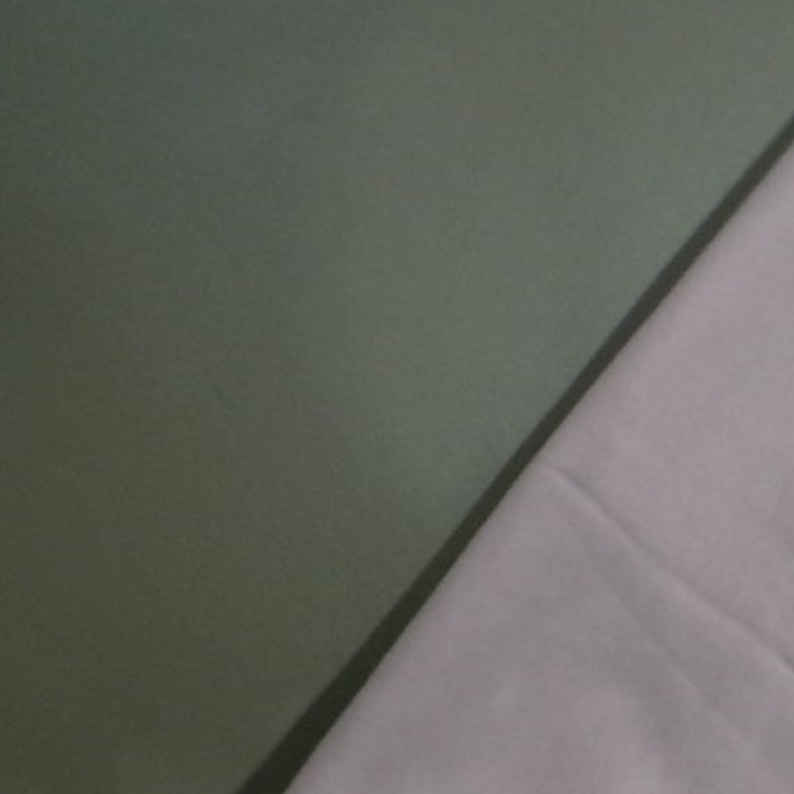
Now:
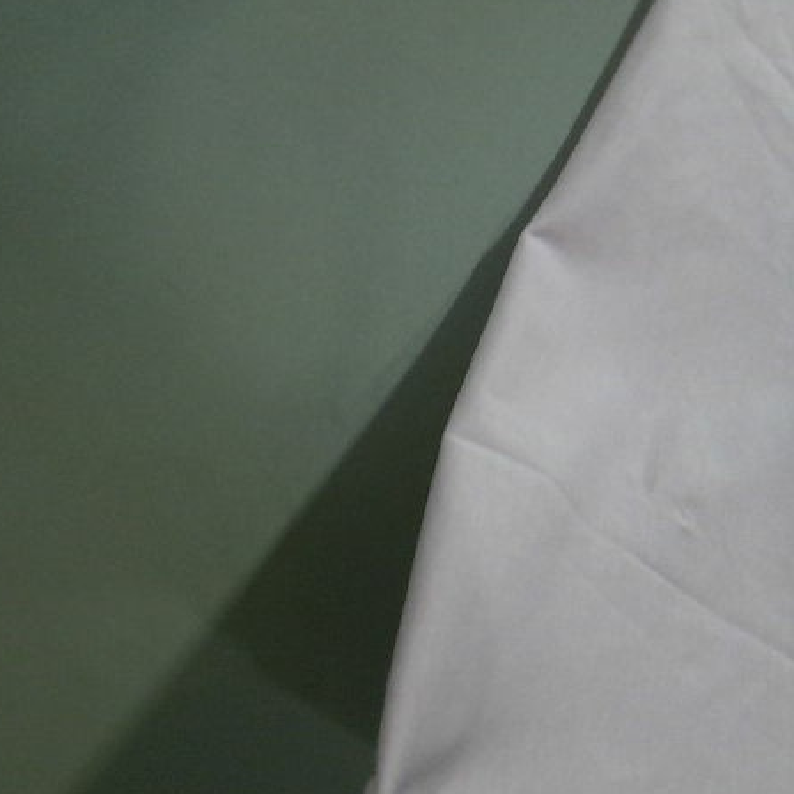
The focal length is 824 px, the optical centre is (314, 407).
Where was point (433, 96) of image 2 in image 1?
[600, 164]
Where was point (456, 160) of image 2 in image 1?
[623, 252]
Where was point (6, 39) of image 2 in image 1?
[50, 44]
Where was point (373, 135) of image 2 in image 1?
[514, 208]
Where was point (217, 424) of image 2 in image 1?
[263, 581]
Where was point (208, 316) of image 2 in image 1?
[268, 431]
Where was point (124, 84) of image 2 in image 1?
[195, 113]
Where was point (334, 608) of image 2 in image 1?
out of view
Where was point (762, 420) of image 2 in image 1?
out of view
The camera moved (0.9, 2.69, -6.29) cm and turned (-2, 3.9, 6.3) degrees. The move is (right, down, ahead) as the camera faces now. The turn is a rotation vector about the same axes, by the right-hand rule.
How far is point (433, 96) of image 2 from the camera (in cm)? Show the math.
Match in image 1: (600, 164)
Lens distortion: small
Without the rotation = (600, 164) rotated by (2, -3.9, -6.3) degrees = (512, 111)
Disparity in x = 512 - 433 = 79 px
Pixels from centre = 512 - 314 = 198 px
Depth = (focal length * move right - pixels from centre * move ahead) / disparity = (824 * 0.9 - 198 * (-6.29)) / 79 = (741.6 - (-1245.42)) / 79 = 1987.02 / 79 = 25.2 cm
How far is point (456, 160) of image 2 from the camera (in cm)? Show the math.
Match in image 1: (623, 252)
Lens distortion: small
Without the rotation = (623, 252) rotated by (2, -3.9, -6.3) degrees = (543, 196)
Disparity in x = 543 - 456 = 87 px
Pixels from centre = 543 - 314 = 229 px
Depth = (focal length * move right - pixels from centre * move ahead) / disparity = (824 * 0.9 - 229 * (-6.29)) / 87 = (741.6 - (-1440.41)) / 87 = 2182.01 / 87 = 25.1 cm
